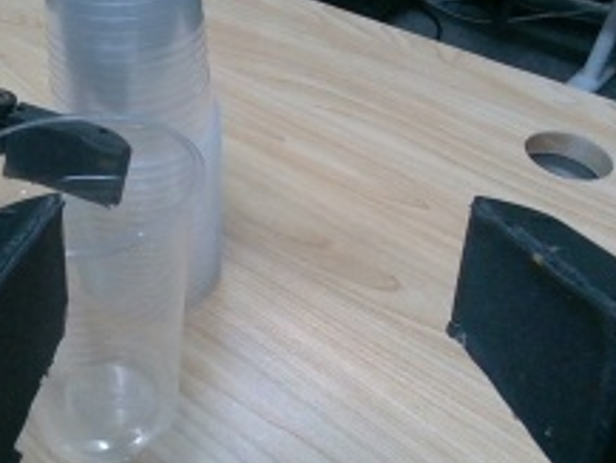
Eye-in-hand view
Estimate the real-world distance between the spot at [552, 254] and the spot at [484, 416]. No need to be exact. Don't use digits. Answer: eight inches
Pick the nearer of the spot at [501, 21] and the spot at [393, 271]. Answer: the spot at [393, 271]
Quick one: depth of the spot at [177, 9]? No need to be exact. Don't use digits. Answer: eight inches
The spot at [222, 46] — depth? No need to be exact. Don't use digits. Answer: nineteen inches
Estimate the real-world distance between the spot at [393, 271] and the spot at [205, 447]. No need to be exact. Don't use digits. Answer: five inches
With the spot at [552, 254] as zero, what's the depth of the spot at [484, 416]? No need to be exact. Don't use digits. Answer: eight inches
